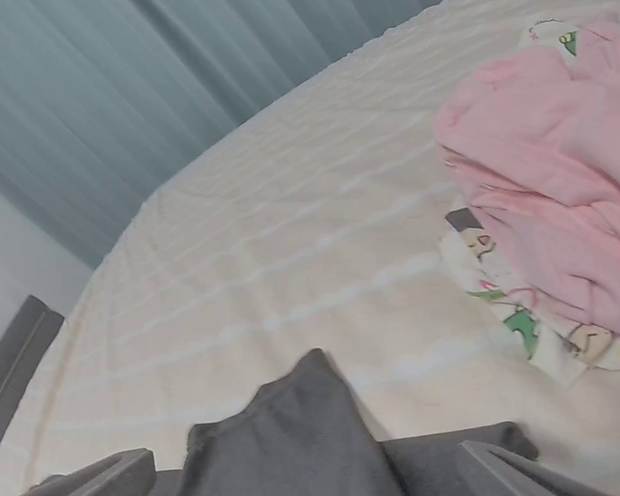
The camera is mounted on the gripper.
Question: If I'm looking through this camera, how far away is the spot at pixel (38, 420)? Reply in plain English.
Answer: Looks like 51.1 cm.

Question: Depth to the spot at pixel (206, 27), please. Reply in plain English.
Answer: 119.1 cm or so.

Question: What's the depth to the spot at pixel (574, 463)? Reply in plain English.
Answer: Close to 10.0 cm.

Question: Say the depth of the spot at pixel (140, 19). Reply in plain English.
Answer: The depth is 116.2 cm.

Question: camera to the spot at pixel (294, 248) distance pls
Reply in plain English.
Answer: It's about 35.0 cm away.

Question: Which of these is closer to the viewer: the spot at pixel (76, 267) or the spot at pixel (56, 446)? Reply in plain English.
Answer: The spot at pixel (56, 446) is closer.

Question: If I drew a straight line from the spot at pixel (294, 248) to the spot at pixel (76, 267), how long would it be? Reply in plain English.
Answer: About 250.6 cm.

